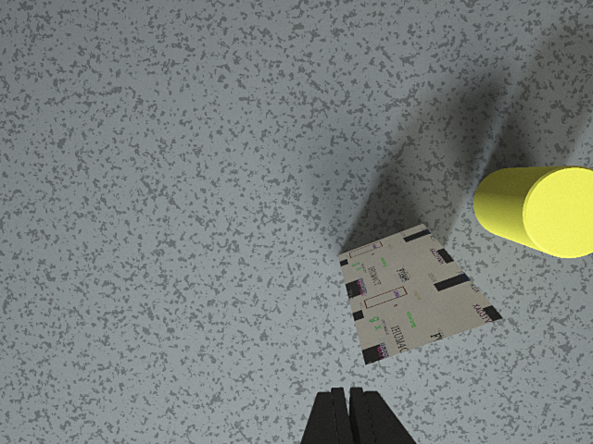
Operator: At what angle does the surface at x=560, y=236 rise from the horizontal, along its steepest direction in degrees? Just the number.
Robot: 0
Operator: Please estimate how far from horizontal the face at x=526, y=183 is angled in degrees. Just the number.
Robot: 90
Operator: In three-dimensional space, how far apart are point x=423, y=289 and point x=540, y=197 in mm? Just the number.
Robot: 79
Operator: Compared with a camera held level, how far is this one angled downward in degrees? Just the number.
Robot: 82
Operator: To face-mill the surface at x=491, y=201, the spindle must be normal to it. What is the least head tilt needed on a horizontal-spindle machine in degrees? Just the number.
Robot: 0
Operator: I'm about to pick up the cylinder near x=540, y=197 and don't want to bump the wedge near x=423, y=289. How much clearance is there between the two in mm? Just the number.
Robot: 37
